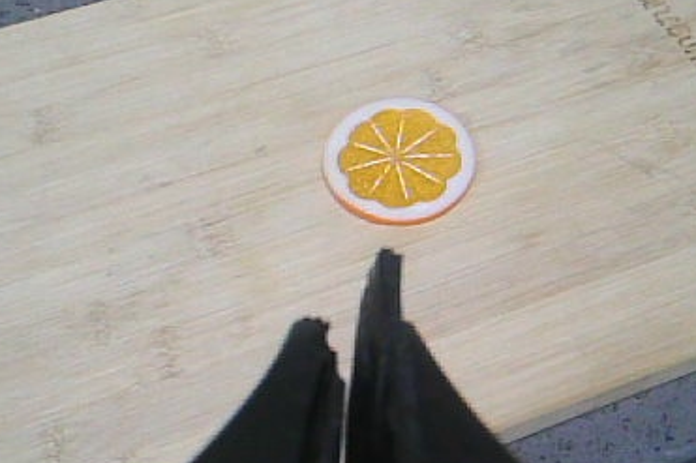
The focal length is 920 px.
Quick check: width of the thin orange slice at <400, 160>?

56 mm

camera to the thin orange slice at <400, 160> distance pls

345 mm

